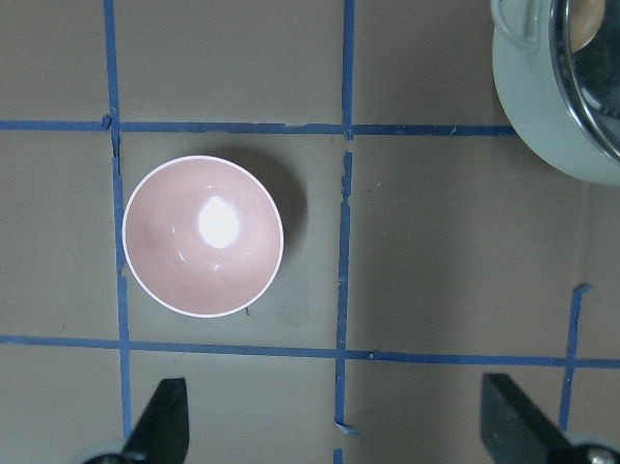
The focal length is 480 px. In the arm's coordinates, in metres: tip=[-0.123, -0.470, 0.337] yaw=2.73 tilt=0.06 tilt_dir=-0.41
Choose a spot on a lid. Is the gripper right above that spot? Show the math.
Lid: pixel (587, 4)
Where the gripper would land: (328, 235)
Error right in the image ≈ 0.205 m
Error up in the image ≈ 0.194 m
Image right, in the arm's axes = (cos(yaw), sin(yaw)) = (cos(2.73), sin(2.73)) = (-0.916, 0.400)
Image up, in the arm's axes = (-sin(yaw), cos(yaw)) = (-0.400, -0.916)
Move = error right · image right + error up · image up = 0.205 · (-0.916, 0.400) + 0.194 · (-0.400, -0.916) = (-0.265, -0.096) m
Target = tip + move = (-0.123, -0.470) + (-0.265, -0.096) = (-0.388, -0.566) m
Length of the move = √((-0.265)² + (-0.096)²) = 0.282 m
Lined up (within 0.02 m)? 0.282 ≥ 0.02, so no
